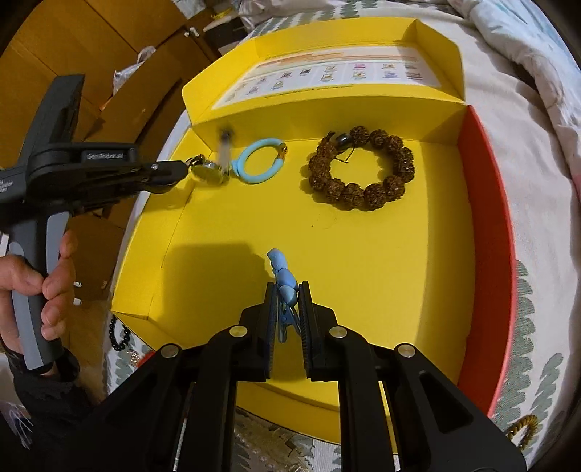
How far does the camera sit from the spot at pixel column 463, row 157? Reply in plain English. 154 mm, roughly.
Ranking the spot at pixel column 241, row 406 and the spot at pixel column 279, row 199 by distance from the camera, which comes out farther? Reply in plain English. My answer is the spot at pixel column 279, row 199.
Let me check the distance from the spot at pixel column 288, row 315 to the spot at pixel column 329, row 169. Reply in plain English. About 135 mm, straight-line.
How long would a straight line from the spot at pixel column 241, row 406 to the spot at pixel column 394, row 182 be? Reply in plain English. roughly 186 mm
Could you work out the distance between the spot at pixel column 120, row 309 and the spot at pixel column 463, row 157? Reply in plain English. Somewhere around 389 mm.
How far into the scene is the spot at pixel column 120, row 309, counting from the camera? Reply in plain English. The depth is 191 mm.
